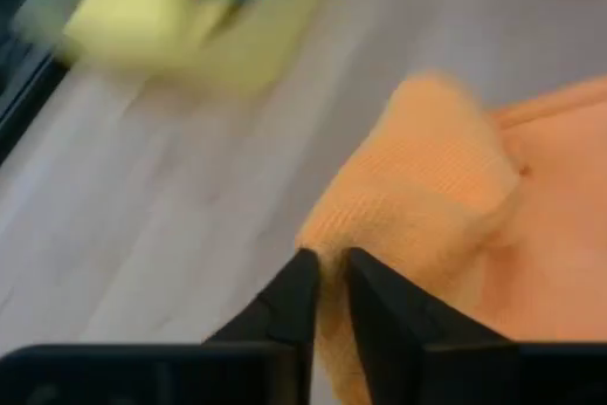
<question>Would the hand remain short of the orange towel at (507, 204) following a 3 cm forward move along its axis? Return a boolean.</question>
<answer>True</answer>
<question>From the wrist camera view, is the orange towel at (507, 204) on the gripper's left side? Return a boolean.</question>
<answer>False</answer>
